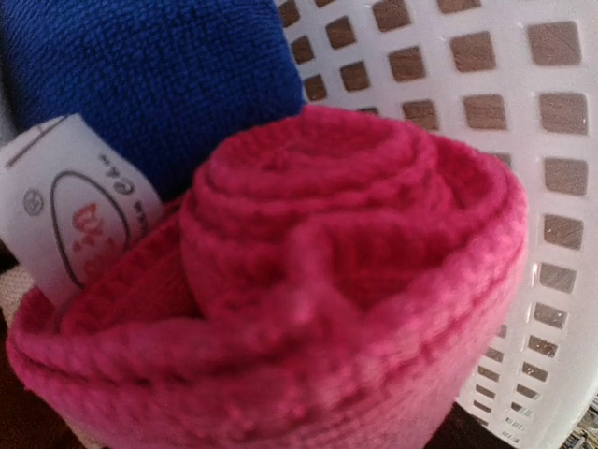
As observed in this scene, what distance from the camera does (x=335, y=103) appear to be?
2.72 inches

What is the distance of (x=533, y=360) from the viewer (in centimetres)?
5.9

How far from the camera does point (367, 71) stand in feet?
0.19

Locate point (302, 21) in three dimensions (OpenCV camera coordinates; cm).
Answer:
(-0.1, -4.9, 6.1)

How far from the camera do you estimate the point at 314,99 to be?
73mm

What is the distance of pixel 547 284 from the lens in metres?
0.05

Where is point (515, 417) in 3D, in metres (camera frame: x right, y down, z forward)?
(0.064, 0.057, 0.071)

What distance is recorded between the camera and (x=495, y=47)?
0.118 ft

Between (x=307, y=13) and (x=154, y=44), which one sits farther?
(x=307, y=13)

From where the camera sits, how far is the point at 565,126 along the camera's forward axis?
0.03 meters

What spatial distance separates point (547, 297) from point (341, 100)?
6.2cm

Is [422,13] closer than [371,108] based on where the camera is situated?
Yes

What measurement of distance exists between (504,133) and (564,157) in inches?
0.43

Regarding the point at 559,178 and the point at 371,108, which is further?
the point at 371,108

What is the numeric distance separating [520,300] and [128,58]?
0.08 meters

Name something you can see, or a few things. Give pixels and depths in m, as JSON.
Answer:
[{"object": "basket", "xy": [523, 140], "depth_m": 0.041}]

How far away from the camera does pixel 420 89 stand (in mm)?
51

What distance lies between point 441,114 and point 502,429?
10.1 centimetres
